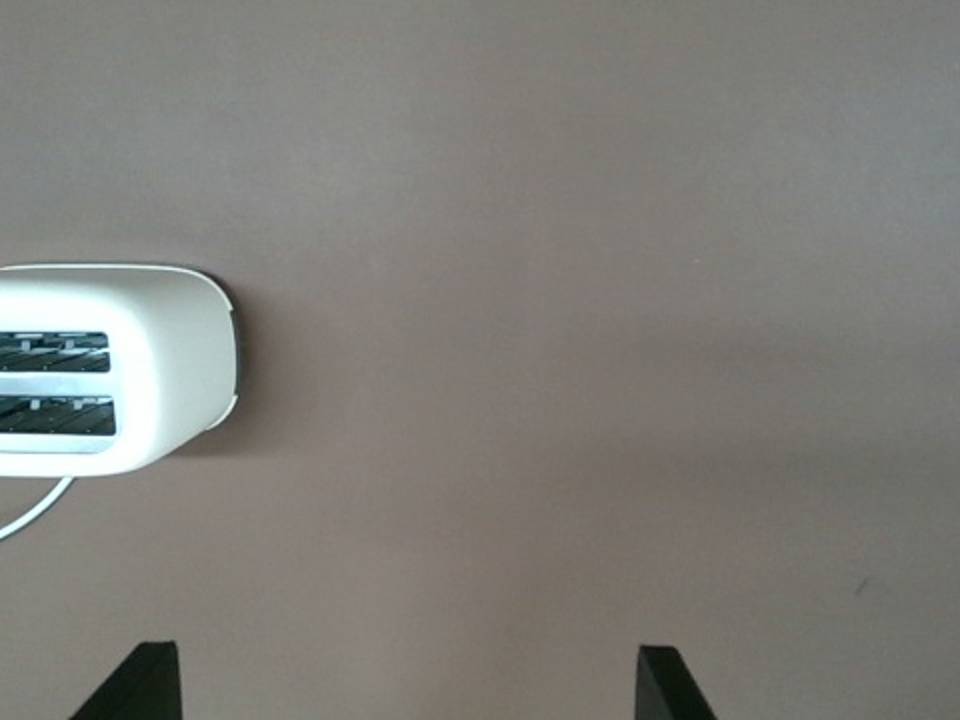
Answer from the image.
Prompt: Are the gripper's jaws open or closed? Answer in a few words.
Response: They are open

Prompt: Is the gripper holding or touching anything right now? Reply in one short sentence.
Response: No, the gripper isn't holding or touching anything.

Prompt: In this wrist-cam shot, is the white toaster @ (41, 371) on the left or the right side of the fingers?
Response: Left

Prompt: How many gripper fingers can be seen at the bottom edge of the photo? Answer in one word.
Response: Two

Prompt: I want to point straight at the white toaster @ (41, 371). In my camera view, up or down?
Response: Up

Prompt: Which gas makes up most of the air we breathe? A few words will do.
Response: Nitrogen gas

